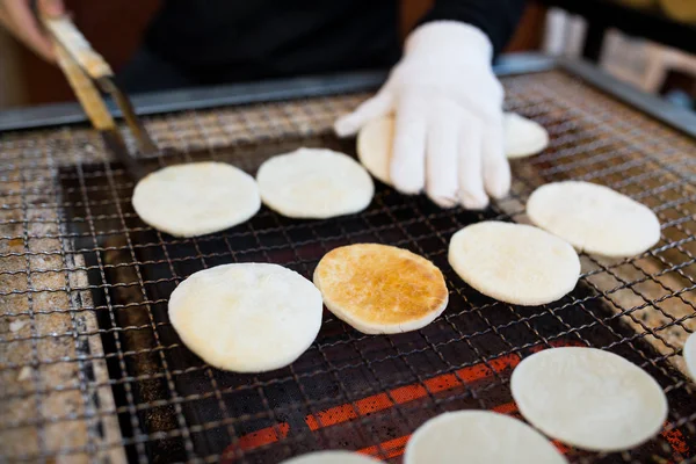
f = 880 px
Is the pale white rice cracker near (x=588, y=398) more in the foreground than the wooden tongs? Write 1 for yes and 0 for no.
1
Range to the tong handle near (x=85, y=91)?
~786 mm
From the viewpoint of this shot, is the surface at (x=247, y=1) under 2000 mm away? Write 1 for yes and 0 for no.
1
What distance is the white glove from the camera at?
~787 mm
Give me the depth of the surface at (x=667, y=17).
~848 mm
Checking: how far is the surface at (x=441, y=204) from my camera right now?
~752 mm
